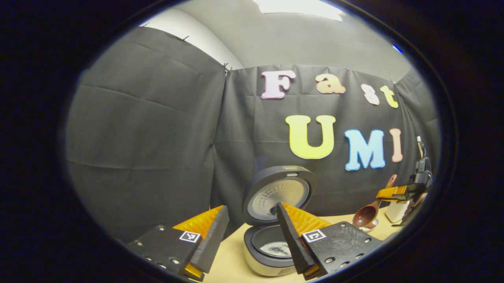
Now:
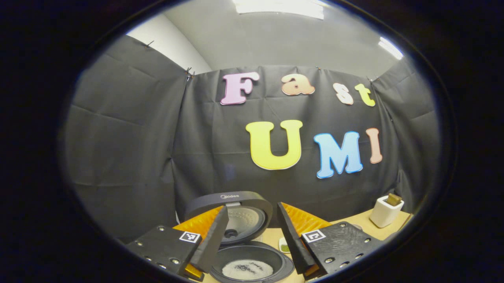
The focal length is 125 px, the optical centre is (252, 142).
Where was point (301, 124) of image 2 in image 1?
[334, 119]
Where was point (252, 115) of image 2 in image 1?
[291, 109]
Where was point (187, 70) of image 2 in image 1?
[224, 65]
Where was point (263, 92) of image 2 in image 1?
[299, 89]
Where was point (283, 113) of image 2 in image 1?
[318, 109]
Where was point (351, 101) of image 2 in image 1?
[377, 102]
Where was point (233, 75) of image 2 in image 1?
[271, 72]
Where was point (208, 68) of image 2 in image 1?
[240, 65]
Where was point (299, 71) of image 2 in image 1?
[330, 71]
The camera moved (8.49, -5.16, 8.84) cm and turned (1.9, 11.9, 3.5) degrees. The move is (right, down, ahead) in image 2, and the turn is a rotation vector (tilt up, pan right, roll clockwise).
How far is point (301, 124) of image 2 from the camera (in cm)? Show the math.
Match in image 1: (334, 119)
Lens distortion: too large to triangulate
Depth ≈ 74.0 cm
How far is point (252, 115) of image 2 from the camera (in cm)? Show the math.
Match in image 1: (291, 109)
Lens distortion: too large to triangulate
Depth ≈ 80.1 cm
